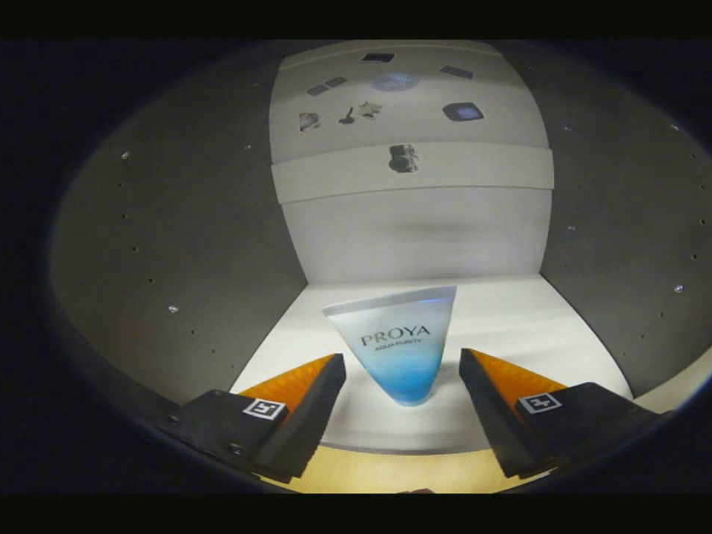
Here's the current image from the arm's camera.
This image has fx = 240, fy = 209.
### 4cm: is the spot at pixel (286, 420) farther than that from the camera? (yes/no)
Yes

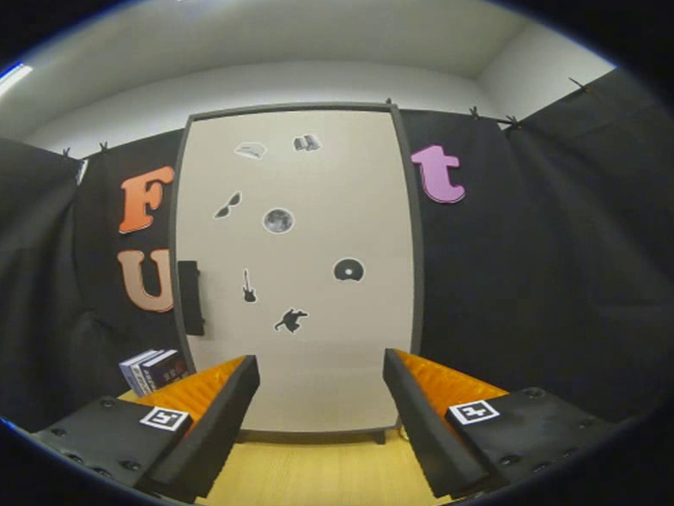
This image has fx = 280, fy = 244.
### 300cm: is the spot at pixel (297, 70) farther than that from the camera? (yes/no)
No

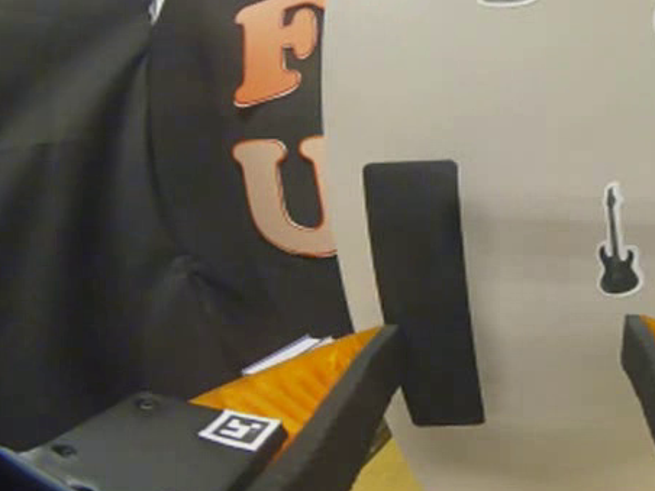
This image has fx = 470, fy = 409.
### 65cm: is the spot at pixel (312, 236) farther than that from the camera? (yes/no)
Yes

